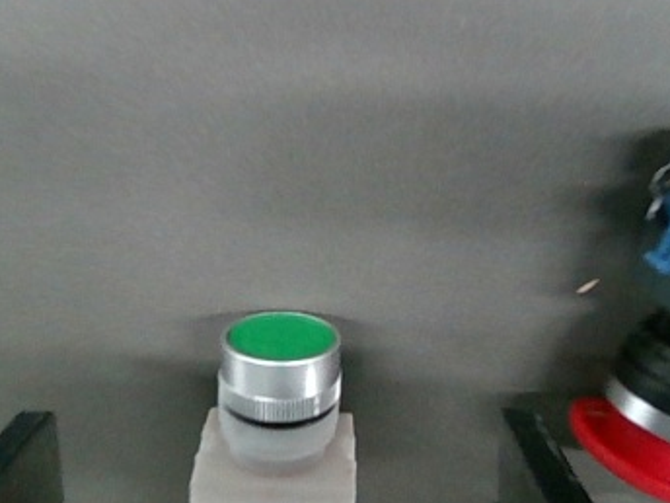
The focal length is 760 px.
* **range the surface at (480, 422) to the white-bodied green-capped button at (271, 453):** 5.8 cm
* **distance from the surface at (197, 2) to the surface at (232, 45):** 1.2 cm
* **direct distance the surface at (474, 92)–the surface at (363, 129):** 2.6 cm
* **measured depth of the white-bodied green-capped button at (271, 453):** 16.6 cm
